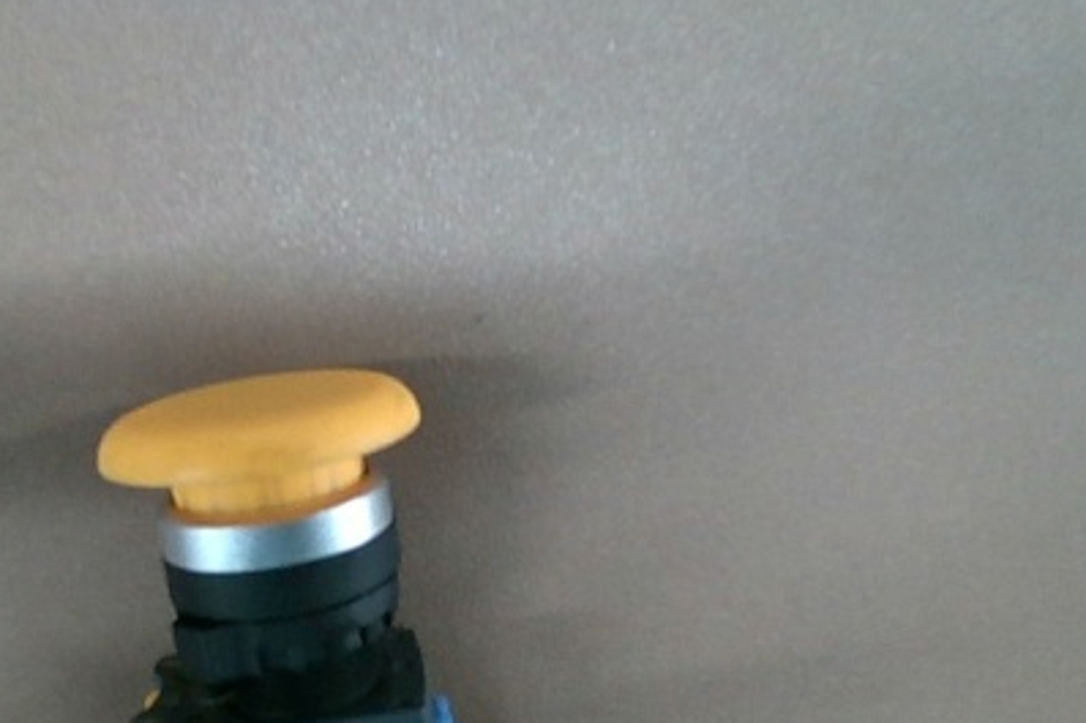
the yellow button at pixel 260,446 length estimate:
4.0 cm.
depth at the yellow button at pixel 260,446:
13.1 cm.
